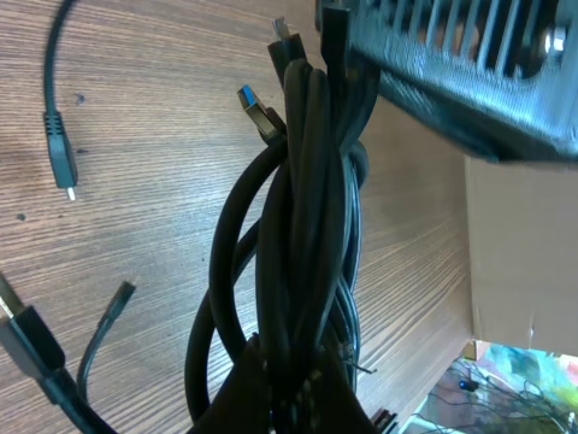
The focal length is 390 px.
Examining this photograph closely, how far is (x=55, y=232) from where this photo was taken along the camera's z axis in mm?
250

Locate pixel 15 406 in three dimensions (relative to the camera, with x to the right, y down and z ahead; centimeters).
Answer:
(-16.6, 11.5, 23.4)

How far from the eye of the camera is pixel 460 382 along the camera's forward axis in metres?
2.319

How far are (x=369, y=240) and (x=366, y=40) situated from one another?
0.433 metres

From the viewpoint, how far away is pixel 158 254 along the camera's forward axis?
11.92 inches

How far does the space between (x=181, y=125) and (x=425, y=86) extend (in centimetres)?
24.6

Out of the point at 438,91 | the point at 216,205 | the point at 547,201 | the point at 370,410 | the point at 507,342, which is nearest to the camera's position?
the point at 438,91

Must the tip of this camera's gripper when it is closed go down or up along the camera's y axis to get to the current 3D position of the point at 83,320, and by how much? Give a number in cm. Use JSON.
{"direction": "down", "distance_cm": 3.6}

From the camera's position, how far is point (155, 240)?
11.85 inches

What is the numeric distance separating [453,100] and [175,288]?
264 mm

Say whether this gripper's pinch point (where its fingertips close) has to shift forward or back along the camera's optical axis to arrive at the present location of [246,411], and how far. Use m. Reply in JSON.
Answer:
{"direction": "back", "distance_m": 0.033}

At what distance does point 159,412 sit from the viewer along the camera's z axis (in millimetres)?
303

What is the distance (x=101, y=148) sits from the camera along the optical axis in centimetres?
27.1

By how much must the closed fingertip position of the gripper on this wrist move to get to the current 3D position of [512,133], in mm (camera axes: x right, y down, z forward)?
(60, -56, 8)

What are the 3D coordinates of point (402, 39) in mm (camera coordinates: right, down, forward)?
(32, -49, 108)

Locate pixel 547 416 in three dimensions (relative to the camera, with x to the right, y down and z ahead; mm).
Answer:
(1396, 1078, 2085)

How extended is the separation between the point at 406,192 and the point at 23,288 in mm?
512

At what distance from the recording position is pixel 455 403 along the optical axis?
2.348 meters

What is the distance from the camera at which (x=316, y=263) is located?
0.086 m

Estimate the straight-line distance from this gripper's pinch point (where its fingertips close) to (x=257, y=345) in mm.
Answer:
13

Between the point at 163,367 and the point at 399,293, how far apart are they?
15.41 inches

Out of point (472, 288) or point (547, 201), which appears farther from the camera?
point (472, 288)

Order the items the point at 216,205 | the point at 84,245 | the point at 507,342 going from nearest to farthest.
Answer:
1. the point at 84,245
2. the point at 216,205
3. the point at 507,342

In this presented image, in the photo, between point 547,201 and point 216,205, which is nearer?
point 216,205

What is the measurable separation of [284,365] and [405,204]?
556 mm

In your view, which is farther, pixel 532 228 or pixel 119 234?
pixel 532 228

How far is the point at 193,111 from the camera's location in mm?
325
